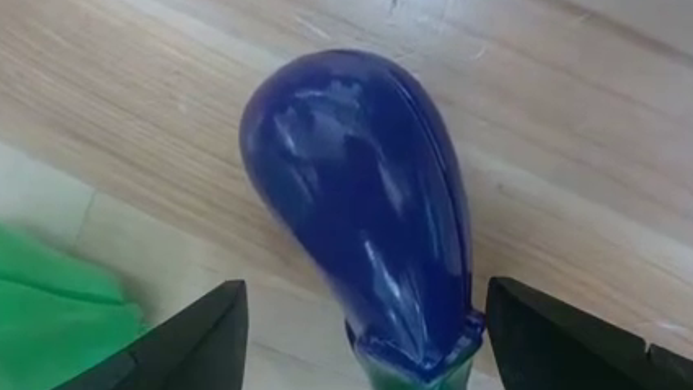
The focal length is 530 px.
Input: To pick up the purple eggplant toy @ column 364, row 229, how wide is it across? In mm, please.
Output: 28 millimeters.
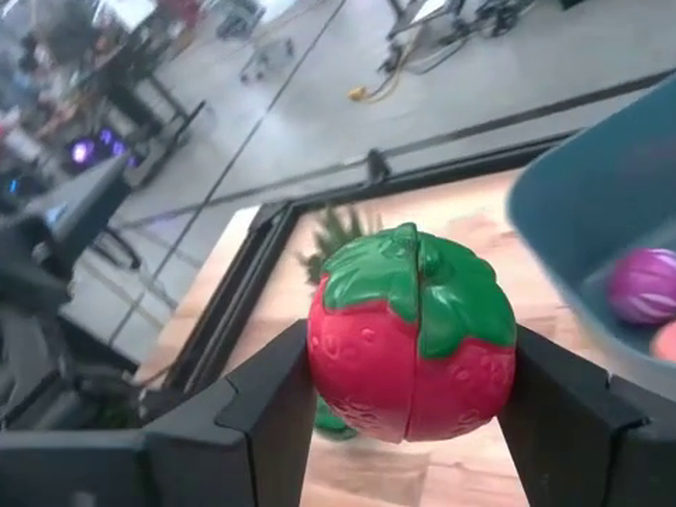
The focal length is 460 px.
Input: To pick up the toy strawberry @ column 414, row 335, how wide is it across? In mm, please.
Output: 38 millimeters.
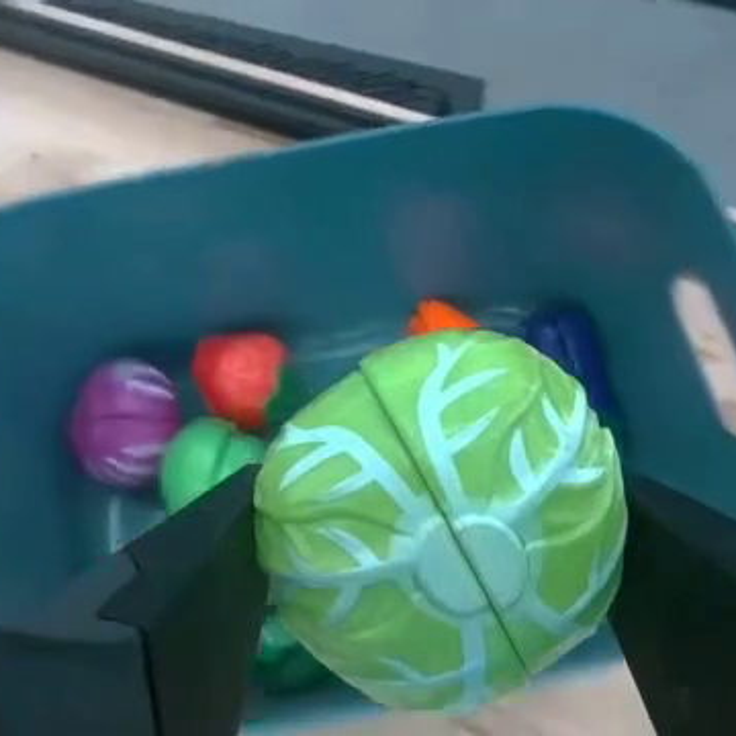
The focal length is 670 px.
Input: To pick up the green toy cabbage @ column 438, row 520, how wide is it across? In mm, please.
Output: 49 millimeters.
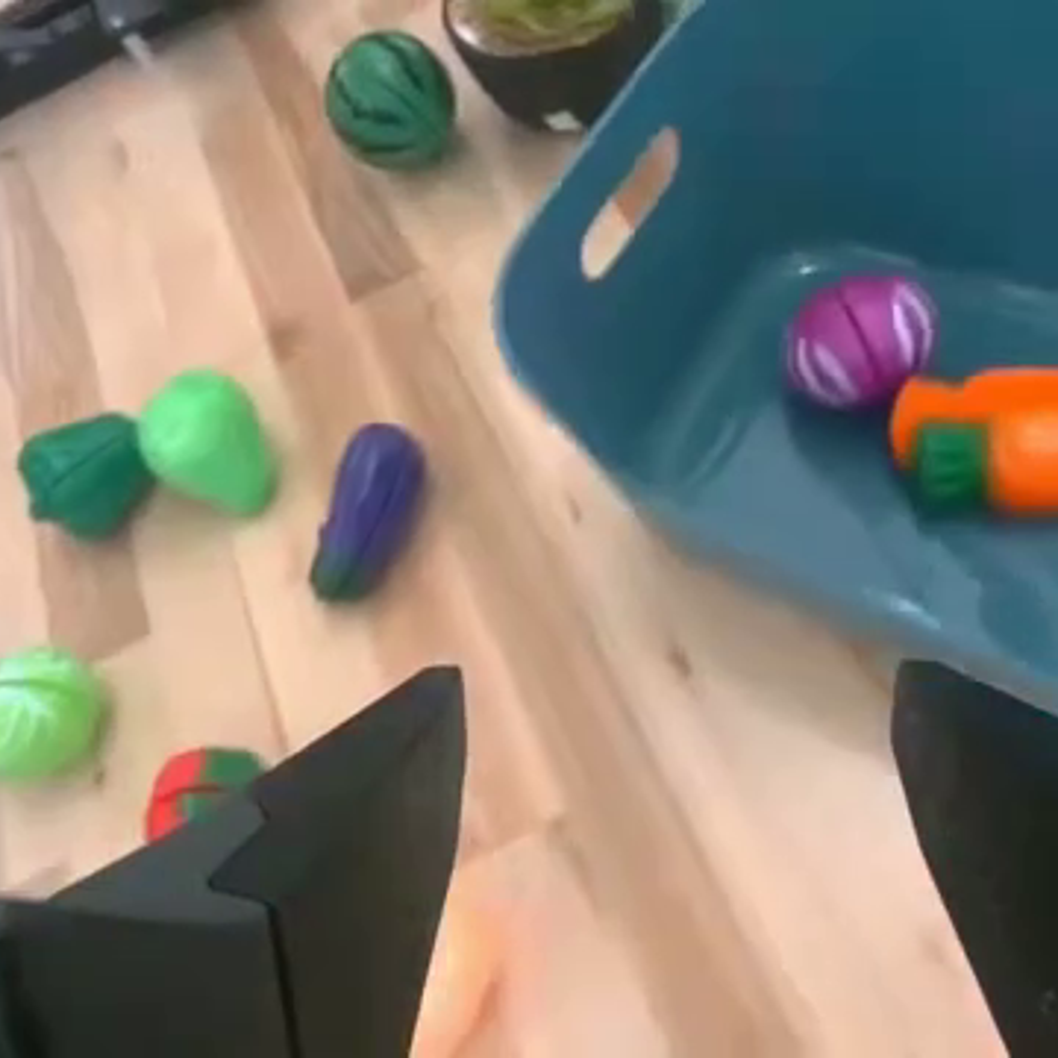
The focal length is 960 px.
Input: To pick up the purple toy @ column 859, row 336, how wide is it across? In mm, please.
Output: 50 millimeters.
